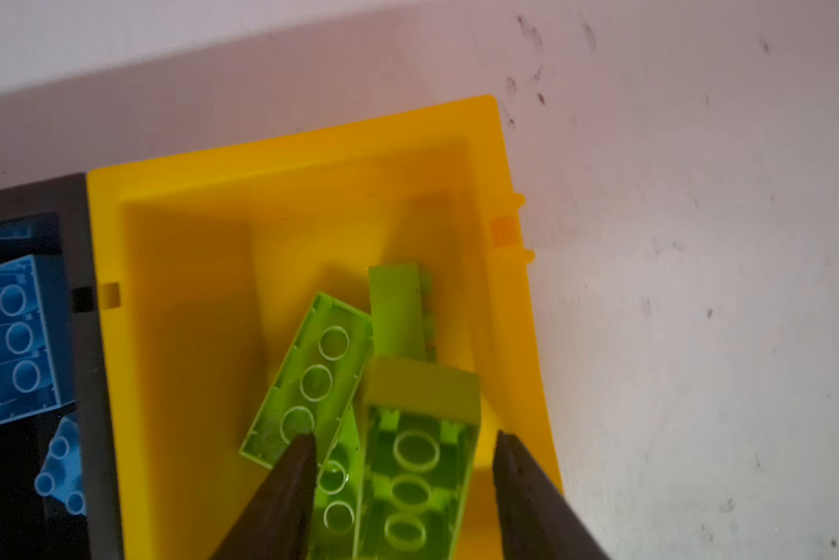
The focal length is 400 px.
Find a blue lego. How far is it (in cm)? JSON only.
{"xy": [22, 288], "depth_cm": 17.7}
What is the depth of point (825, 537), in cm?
16.3
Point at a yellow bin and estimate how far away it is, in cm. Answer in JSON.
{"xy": [227, 231], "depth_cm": 16.7}
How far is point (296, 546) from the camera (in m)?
0.078
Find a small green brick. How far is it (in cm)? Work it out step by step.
Pixel: (305, 404)
Endpoints: (279, 372), (349, 406)
Size in pixels = sqrt((349 - 279)**2 + (406 - 372)**2) = 78 px
True size ~ 3.2 cm
Depth = focal length * true size / size in pixels = 400 * 3.2 / 78 = 16.4 cm
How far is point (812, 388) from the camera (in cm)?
16.6
